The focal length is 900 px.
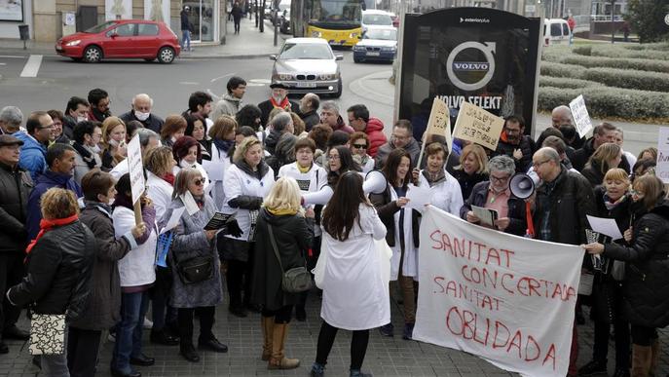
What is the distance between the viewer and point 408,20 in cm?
1181

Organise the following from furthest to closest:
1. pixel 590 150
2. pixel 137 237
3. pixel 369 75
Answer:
1. pixel 369 75
2. pixel 590 150
3. pixel 137 237

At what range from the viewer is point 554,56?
31.9m

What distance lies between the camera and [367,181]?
27.5ft

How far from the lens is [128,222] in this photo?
6.95 metres

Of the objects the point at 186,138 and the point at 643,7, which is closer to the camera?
the point at 186,138

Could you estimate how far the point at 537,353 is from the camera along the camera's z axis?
24.1ft

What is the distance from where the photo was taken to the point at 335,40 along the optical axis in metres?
42.1

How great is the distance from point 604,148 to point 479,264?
7.83ft

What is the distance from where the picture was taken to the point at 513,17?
11.9m

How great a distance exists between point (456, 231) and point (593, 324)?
2280mm

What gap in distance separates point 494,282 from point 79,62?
27079 millimetres

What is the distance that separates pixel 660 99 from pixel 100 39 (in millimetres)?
18884

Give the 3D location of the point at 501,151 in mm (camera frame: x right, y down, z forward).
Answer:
(1959, -433, 10516)

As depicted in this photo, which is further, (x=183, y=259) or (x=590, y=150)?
(x=590, y=150)

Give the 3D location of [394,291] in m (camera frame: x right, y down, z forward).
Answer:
(0.66, 1.14, 9.89)

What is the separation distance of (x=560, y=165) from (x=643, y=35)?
112 feet

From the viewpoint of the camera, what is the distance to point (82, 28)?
37.8m

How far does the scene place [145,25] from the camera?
3250cm

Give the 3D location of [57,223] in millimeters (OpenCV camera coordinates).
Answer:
(-1925, 244, 6258)

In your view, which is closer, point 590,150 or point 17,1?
point 590,150

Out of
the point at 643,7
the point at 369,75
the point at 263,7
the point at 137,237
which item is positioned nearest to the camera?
the point at 137,237

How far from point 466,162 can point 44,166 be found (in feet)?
13.6
